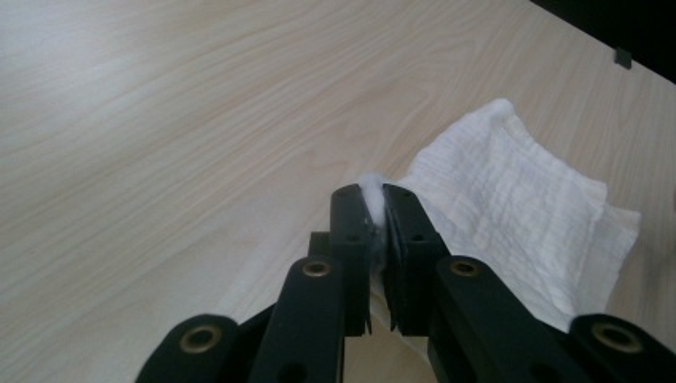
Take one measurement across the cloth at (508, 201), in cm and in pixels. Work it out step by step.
True size ~ 16.0 cm
Opposite edges: (421, 150), (621, 267)
Size in the image = sqrt((621 - 421)**2 + (267 - 150)**2) = 232 px
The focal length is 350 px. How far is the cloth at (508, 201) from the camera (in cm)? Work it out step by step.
Distance from the camera = focal length * true size / size in the image = 350 * 16.0 / 232 = 24.1 cm
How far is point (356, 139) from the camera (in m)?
0.24
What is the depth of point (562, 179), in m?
0.27
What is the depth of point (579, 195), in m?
0.26
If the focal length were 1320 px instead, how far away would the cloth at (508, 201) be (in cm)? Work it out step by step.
Distance from the camera = focal length * true size / size in the image = 1320 * 16.0 / 232 = 91.0 cm
